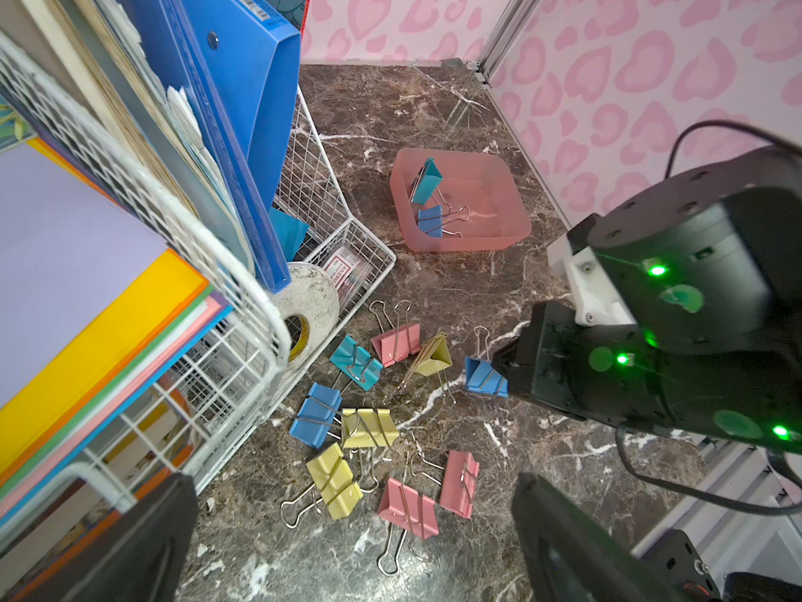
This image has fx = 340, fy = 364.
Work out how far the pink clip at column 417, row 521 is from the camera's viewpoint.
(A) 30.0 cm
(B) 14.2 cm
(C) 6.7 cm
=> A
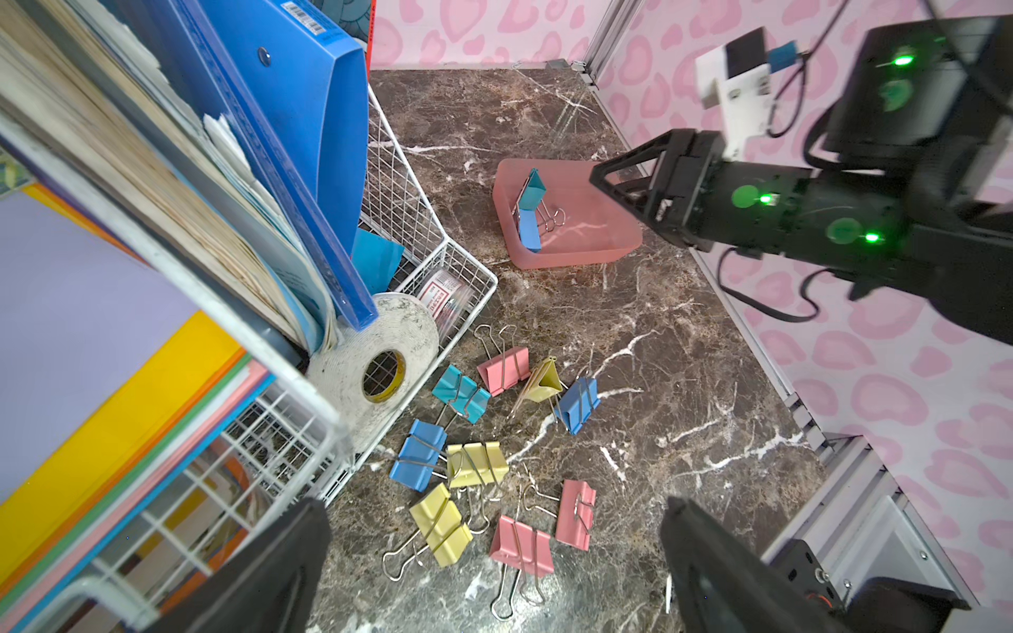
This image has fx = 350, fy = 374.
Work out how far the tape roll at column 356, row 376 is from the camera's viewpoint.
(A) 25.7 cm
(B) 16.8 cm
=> A
